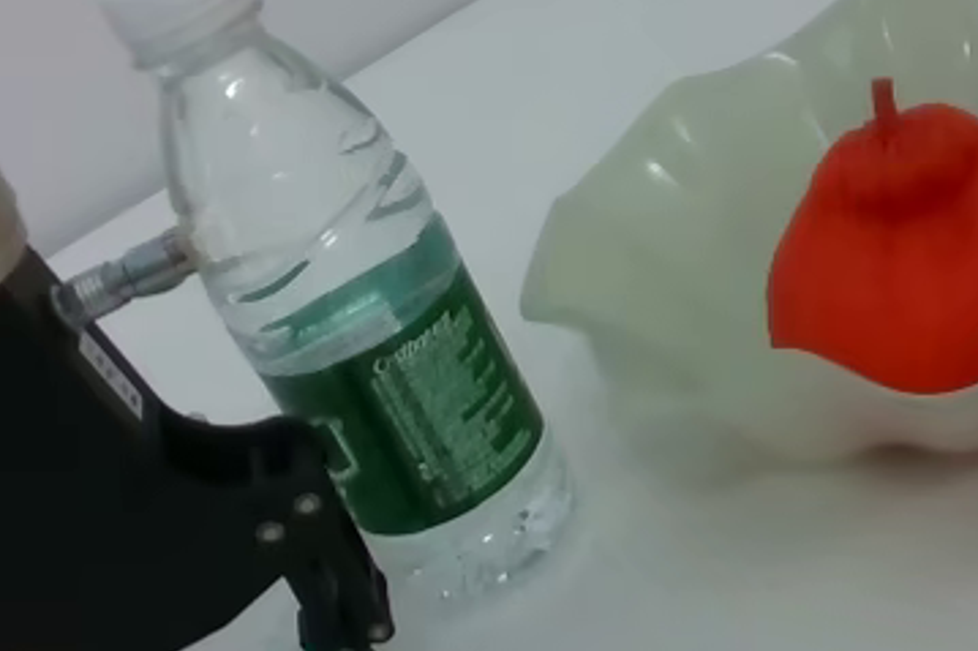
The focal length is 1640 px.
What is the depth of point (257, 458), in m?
0.350
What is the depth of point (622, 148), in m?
0.510
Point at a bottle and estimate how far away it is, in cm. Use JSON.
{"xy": [336, 279], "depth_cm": 38.6}
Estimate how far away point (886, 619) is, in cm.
37.1
